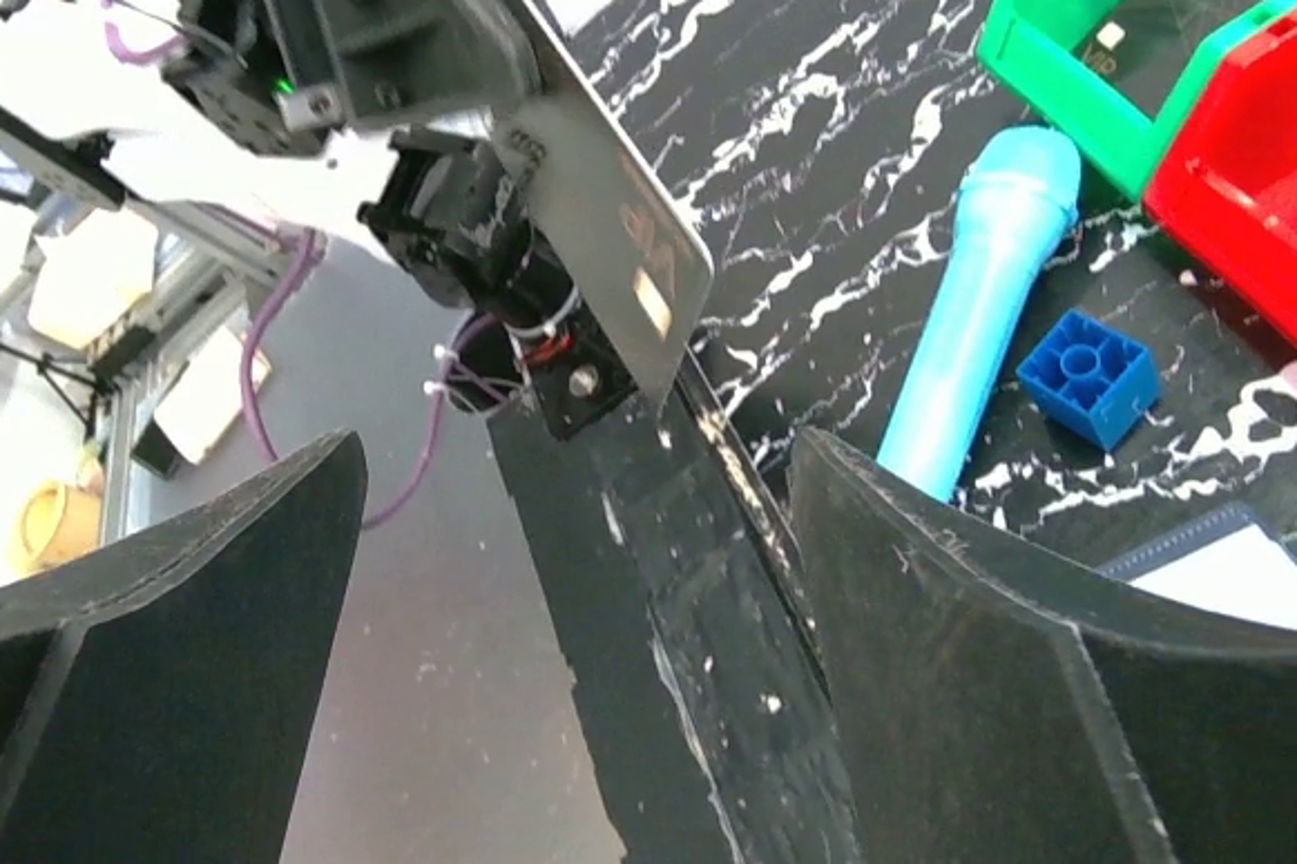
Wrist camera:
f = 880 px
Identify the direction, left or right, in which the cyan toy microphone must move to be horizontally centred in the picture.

left

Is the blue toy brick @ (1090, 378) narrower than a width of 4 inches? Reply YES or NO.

YES

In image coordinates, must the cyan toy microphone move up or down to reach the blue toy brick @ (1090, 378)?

down

